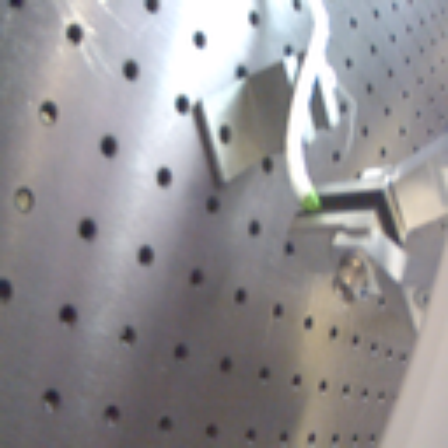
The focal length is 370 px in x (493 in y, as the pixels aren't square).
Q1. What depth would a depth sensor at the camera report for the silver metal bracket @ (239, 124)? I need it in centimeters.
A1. 16.3 centimetres

